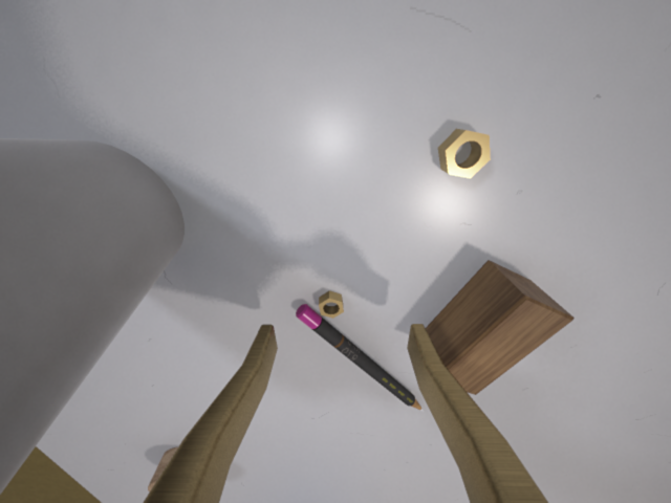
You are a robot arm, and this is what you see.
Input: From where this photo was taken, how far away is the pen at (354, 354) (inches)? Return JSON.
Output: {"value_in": 6.0}
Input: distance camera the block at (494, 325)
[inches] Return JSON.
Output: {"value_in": 4.4}
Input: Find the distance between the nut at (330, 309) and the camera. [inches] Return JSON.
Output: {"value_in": 5.6}
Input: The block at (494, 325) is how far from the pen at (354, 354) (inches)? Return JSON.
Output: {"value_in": 3.1}
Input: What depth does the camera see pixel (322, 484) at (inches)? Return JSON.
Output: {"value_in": 10.8}
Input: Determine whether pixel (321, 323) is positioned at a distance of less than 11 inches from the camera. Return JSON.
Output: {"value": true}
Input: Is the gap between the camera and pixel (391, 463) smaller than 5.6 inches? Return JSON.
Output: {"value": false}
